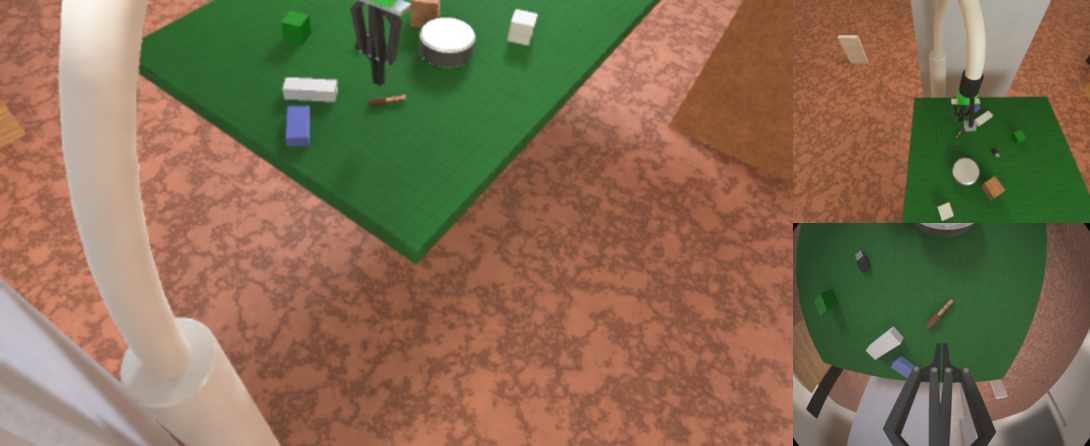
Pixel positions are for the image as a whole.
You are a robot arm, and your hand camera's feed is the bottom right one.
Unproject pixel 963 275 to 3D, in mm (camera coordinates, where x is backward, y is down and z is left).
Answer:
(-136, -80, -31)

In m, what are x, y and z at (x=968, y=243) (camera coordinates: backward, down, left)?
(-0.112, -0.120, -0.035)

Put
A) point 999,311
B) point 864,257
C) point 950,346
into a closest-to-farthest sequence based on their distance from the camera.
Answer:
point 864,257
point 999,311
point 950,346

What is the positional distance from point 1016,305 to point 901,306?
188 mm

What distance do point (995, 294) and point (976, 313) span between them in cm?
4.4

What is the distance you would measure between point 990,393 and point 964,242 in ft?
7.496

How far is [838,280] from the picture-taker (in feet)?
0.393

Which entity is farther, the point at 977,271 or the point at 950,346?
the point at 950,346

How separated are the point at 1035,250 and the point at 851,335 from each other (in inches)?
14.87

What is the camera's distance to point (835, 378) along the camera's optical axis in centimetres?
115.0

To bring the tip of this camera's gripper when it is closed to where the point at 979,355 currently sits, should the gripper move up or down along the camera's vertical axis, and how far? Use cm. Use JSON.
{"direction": "down", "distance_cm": 2.7}

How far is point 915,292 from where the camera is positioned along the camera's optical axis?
0.147m

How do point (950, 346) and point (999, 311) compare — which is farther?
point (950, 346)

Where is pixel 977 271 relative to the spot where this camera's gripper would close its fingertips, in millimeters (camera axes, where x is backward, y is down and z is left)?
(-2, -101, -49)

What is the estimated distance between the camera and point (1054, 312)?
957 millimetres

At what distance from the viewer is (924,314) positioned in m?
0.164

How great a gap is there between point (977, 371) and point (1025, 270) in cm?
22.6

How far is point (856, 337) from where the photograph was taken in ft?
0.589

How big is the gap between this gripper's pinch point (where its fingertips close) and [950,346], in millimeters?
67

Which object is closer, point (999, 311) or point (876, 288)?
point (876, 288)

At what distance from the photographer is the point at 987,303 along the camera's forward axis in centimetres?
15.7

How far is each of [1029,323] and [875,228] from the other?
1.032 ft

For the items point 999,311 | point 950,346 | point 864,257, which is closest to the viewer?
point 864,257

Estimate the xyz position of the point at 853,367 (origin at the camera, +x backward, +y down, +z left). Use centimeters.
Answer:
(-22.7, 8.9, 23.5)

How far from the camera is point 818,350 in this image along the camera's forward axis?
0.649ft

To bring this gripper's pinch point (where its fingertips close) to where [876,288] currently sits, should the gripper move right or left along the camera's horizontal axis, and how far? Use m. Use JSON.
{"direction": "left", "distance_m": 0.097}

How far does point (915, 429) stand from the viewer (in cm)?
37.4
